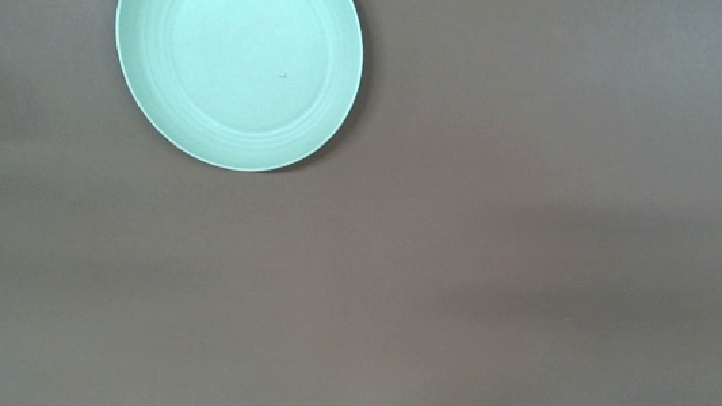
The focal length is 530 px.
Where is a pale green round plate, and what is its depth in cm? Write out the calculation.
Location: (240, 37)
Edge pixels: (118, 46), (362, 46)
Apparent span = 362 − 118 = 244 px
Actual span ≈ 22.5 cm
Distance = focal length × actual span / apparent span = 530 × 22.5 / 244 = 48.9 cm
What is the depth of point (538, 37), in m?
0.51
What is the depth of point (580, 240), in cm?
58.0
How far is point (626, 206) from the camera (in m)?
0.57
